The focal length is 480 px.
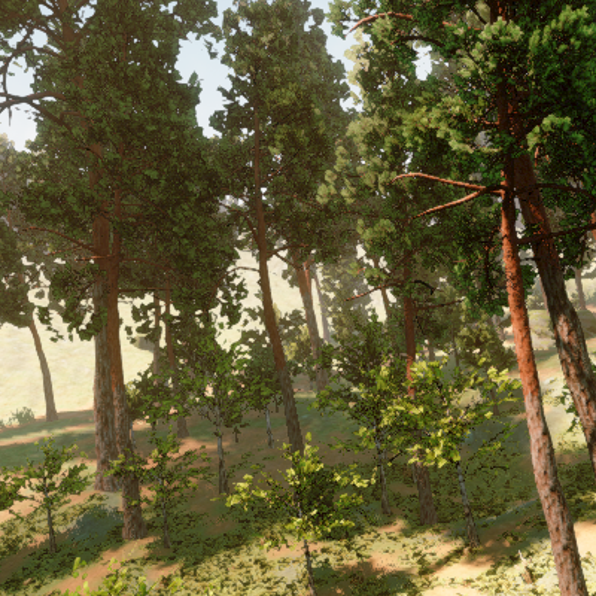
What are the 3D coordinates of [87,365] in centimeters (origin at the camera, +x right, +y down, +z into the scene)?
(-2995, 956, 7385)

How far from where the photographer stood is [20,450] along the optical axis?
144 feet

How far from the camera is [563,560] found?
1165cm

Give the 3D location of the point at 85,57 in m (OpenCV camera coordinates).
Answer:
(-11.80, -13.73, 28.02)

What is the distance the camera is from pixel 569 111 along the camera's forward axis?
10.9 metres

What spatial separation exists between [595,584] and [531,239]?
401 inches

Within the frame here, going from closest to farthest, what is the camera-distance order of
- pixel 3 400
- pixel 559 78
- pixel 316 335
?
pixel 559 78 → pixel 316 335 → pixel 3 400

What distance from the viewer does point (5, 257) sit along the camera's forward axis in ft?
140

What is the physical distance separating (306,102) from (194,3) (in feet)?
41.9

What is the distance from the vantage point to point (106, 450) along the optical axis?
3306 cm

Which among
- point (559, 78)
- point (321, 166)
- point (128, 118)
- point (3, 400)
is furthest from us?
point (3, 400)

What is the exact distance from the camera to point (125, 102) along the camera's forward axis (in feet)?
87.0

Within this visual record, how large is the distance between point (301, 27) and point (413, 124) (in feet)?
124

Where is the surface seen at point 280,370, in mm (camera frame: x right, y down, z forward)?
(-772, 3987, 27373)

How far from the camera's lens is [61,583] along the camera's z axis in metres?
22.3

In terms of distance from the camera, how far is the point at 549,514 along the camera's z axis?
11.8 meters

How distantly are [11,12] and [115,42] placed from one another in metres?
8.78

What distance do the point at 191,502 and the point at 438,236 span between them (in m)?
21.0

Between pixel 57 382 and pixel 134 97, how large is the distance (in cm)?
5140

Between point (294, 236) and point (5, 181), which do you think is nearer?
point (294, 236)

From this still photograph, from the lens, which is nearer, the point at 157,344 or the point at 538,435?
the point at 538,435

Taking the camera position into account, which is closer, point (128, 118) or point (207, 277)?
point (128, 118)

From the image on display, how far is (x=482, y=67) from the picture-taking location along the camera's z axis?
996cm
